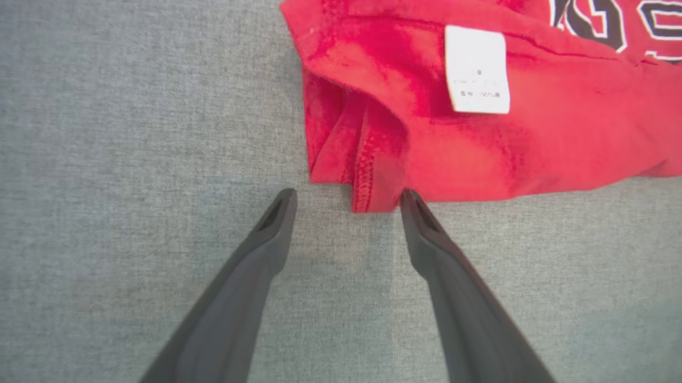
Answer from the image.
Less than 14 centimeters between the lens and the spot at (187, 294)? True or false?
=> True
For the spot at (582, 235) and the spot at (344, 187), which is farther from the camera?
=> The spot at (582, 235)
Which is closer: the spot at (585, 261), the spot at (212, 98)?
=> The spot at (212, 98)
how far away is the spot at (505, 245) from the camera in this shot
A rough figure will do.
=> 13 centimeters
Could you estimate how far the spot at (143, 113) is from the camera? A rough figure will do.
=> 10 centimeters
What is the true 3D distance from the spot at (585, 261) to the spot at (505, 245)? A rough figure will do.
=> 6 centimeters
